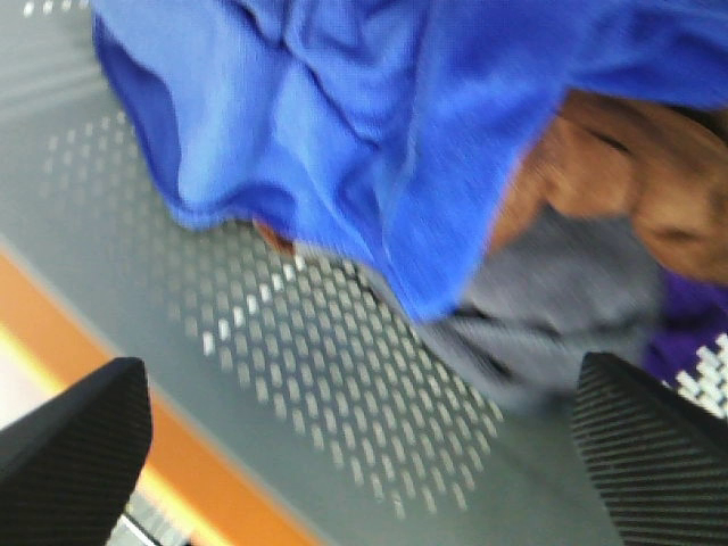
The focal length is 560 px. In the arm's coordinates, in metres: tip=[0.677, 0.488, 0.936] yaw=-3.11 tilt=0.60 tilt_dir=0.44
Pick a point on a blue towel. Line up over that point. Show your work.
Blue towel: at (342, 114)
Spot straight below the gripper: (546, 168)
Offset right in the image ≈ -0.082 m
Offset up in the image ≈ 0.010 m
Image right, in the arm's axes = (cos(yaw), sin(yaw)) = (cos(-3.11), sin(-3.11)) = (-1.000, -0.032)
Image up, in the arm's axes = (-sin(yaw), cos(yaw)) = (0.032, -1.000)
Move = offset right × image right + offset up × image up = -0.082 × (-1.000, -0.032) + 0.010 × (0.032, -1.000) = (0.082, -0.007) m
New position = tip + move = (0.677, 0.488) + (0.082, -0.007) = (0.759, 0.481) m
Length of the move = √(0.082² + (-0.007)²) = 0.082 m
Already lined up (within 0.02 m)? 0.082 ≥ 0.02, so no
